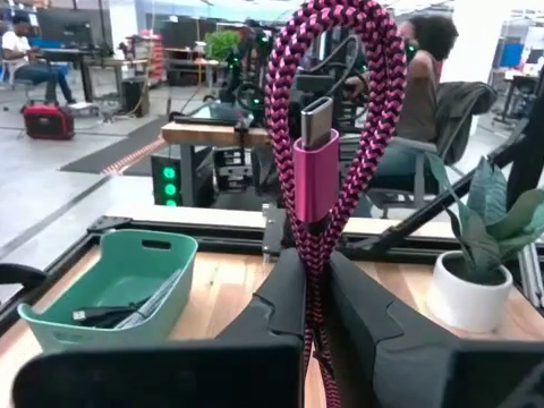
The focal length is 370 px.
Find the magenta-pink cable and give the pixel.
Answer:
(319, 135)

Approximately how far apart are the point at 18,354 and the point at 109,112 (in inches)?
209.15

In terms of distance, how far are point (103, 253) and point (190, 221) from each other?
0.673 ft

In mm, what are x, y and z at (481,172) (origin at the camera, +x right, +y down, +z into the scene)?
(298, -44, 506)

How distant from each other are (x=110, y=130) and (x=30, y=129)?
33.18 inches

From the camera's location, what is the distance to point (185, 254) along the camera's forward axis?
548mm

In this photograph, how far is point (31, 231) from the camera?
7.774ft

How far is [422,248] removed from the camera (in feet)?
2.15

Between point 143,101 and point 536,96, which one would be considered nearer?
point 536,96

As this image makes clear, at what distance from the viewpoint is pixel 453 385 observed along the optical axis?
3.6 centimetres

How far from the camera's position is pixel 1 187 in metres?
2.99

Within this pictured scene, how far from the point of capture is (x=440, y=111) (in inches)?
78.45

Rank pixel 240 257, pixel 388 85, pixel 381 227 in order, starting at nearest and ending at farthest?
pixel 388 85
pixel 240 257
pixel 381 227

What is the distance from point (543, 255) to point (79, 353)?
0.79m

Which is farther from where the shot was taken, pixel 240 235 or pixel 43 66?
pixel 43 66

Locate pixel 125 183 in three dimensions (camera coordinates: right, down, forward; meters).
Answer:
(-1.249, -0.179, 3.192)

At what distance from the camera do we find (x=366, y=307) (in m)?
0.07

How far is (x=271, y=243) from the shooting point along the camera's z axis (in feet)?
2.11
